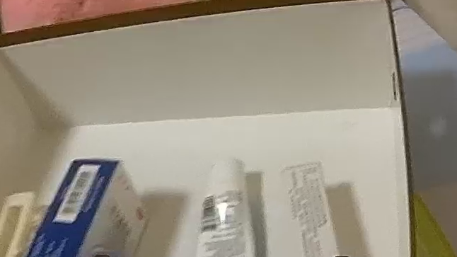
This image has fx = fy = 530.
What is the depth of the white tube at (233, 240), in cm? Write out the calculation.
Real size ≈ 4.0 cm
Edges: (196, 241), (255, 240)
Apparent size = √((255 − 196)² + (241 − 240)²) = 59 px
Depth = focal length × real size / apparent size = 530 × 4.0 / 59 = 35.9 cm
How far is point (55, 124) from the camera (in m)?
0.50
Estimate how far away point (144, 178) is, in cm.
43.0
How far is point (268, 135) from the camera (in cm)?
42.6
